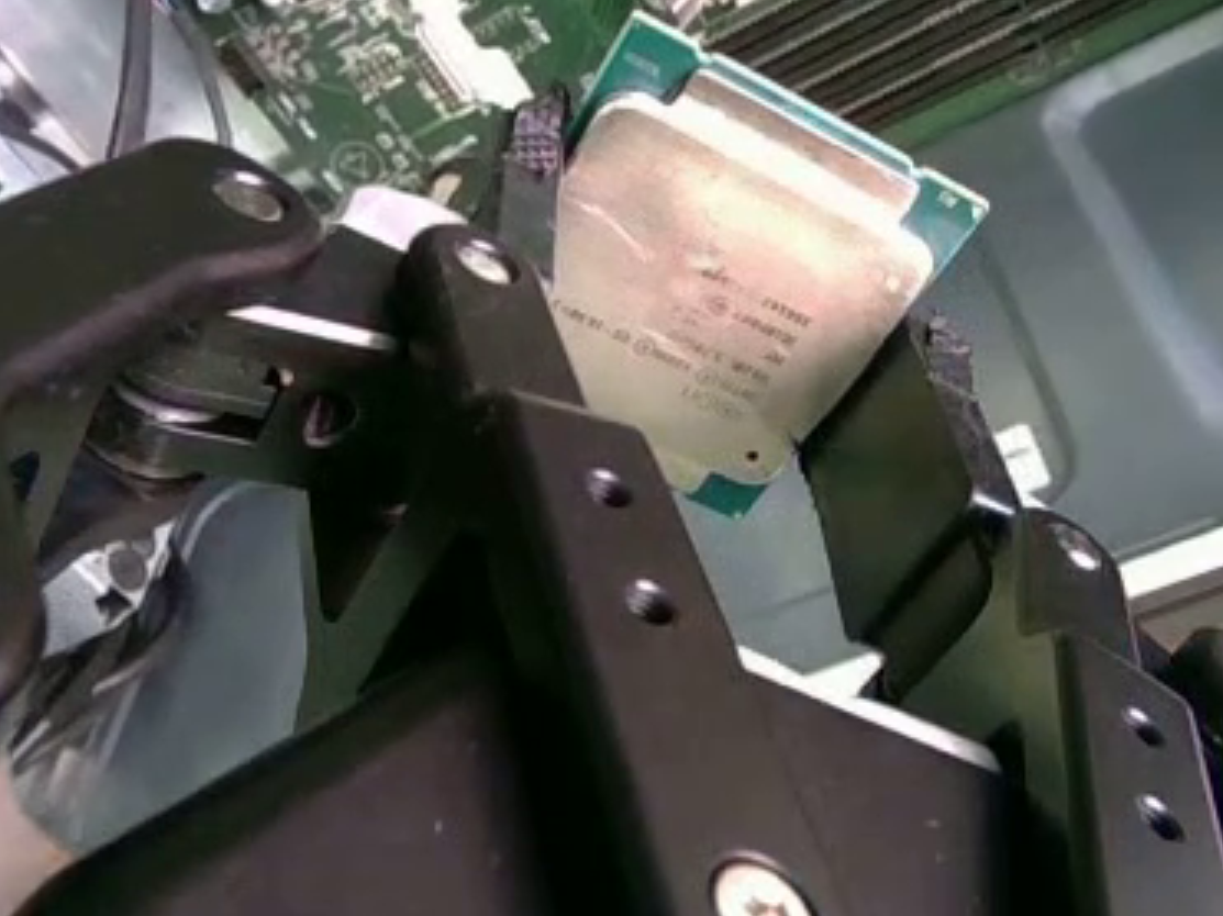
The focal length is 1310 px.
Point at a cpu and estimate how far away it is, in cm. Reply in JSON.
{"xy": [736, 294], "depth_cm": 15.0}
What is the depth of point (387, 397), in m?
0.112
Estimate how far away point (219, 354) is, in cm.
10.5
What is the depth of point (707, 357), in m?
0.154
